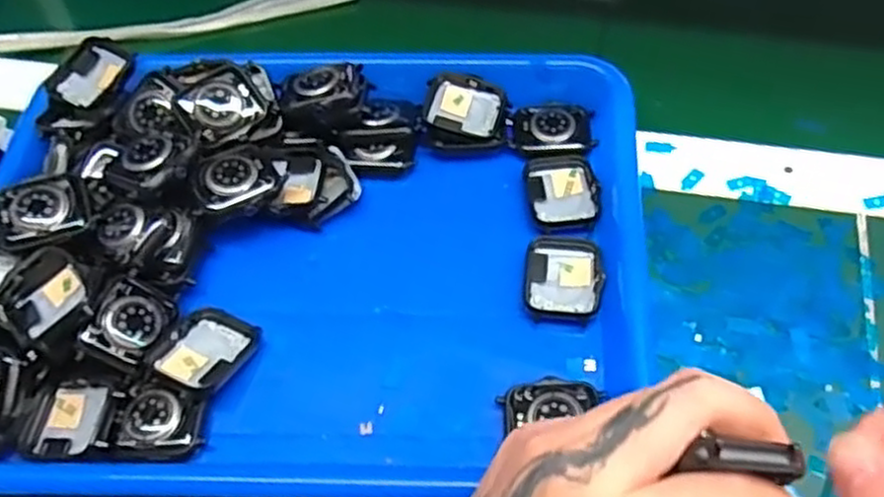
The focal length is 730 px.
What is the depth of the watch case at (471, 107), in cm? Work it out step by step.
Endpoints: (422, 114), (508, 113)
True size ≈ 4.9 cm
Apparent size = √((508 - 422)² + (114 - 113)²) = 86 px
Distance = focal length × true size / apparent size = 730 × 4.9 / 86 = 41.6 cm
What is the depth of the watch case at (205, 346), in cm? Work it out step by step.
Endpoints: (172, 383), (237, 319)
True size ≈ 4.3 cm
Apparent size = √((237 - 172)² + (383 - 319)²) = 91 px
Distance = focal length × true size / apparent size = 730 × 4.3 / 91 = 34.5 cm
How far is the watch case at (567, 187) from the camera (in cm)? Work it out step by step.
Endpoints: (525, 192), (599, 192)
True size ≈ 3.9 cm
Apparent size = 599 - 525 = 74 px
Distance = focal length × true size / apparent size = 730 × 3.9 / 74 = 38.5 cm
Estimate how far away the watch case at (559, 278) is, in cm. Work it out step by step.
Endpoints: (563, 238), (563, 319)
True size ≈ 4.0 cm
Apparent size = 319 - 238 = 81 px
Distance = focal length × true size / apparent size = 730 × 4.0 / 81 = 36.0 cm
